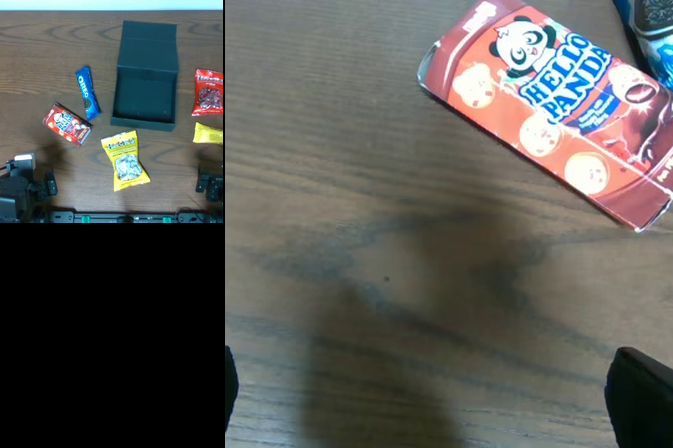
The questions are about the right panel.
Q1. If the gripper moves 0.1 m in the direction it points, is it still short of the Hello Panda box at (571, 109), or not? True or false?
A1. true

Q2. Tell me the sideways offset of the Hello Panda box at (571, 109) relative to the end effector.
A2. right by 7.6 cm

